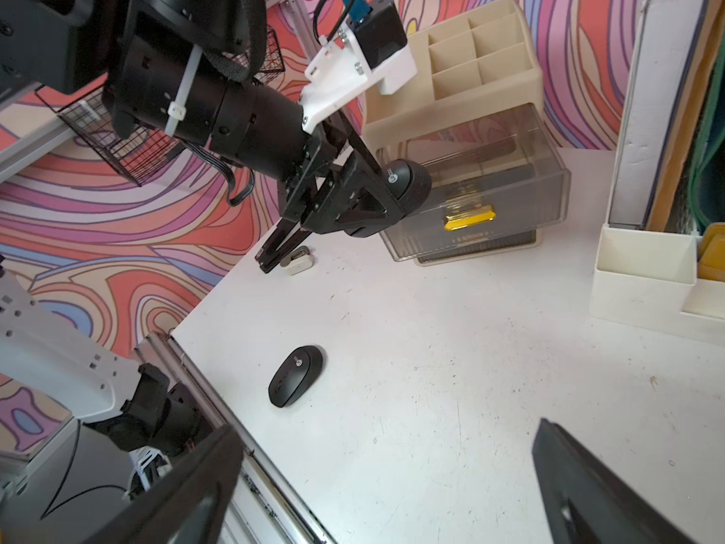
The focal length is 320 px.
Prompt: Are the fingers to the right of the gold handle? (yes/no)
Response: no

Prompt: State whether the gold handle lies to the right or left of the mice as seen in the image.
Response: right

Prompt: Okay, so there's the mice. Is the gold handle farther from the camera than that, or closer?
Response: closer

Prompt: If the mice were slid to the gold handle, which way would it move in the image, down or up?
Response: up

